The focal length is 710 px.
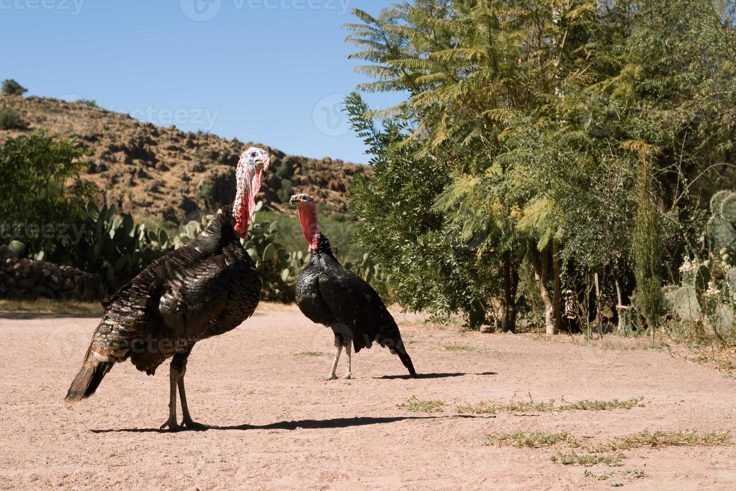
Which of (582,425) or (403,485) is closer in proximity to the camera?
(403,485)

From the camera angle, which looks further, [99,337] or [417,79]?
[417,79]

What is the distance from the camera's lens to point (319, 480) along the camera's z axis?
4199mm

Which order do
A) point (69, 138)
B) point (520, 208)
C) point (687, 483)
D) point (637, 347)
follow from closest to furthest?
point (687, 483), point (637, 347), point (520, 208), point (69, 138)

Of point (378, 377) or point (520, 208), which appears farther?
point (520, 208)

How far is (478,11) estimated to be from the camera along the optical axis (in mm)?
11922

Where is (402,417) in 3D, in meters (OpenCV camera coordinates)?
(0.29, 1.46, 6.05)

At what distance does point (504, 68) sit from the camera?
12.2 metres

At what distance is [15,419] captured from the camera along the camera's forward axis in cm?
588

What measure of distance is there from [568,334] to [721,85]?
5.05 m

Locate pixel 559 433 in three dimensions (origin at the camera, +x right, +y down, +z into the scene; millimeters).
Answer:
(1385, 1359, 5141)

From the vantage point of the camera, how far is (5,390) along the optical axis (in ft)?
23.5

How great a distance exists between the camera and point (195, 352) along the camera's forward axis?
1092 cm

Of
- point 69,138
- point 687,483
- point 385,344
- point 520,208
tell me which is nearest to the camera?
point 687,483

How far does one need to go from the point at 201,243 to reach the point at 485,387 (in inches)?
136

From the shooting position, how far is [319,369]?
909 centimetres

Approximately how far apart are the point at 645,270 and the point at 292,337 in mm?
6284

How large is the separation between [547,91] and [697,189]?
3.76 metres

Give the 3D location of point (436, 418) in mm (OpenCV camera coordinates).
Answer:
(568, 1433, 5906)

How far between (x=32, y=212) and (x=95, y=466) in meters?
18.1

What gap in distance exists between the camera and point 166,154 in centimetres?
5309

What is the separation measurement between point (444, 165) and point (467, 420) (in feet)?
29.5

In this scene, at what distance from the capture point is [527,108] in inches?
511
